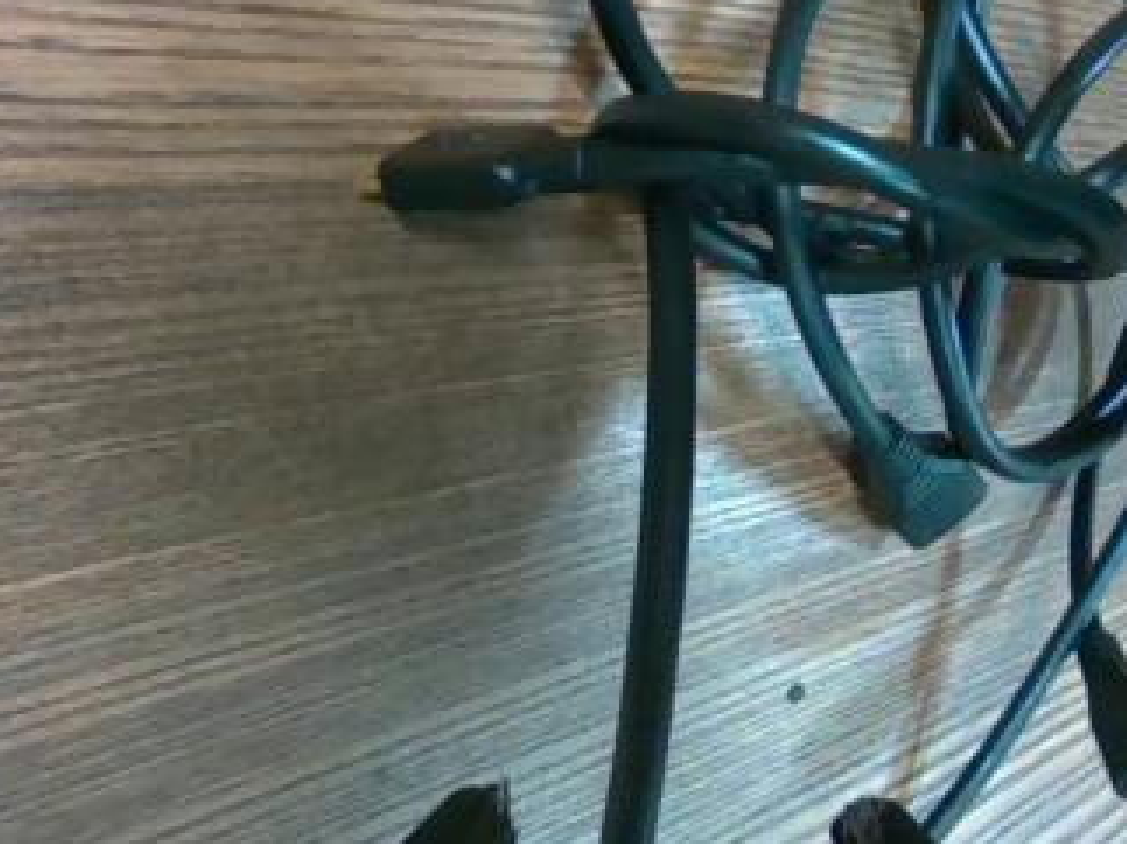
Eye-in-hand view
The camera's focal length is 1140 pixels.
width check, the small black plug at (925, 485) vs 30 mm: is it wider No.
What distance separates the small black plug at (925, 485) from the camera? 9 in from the camera.
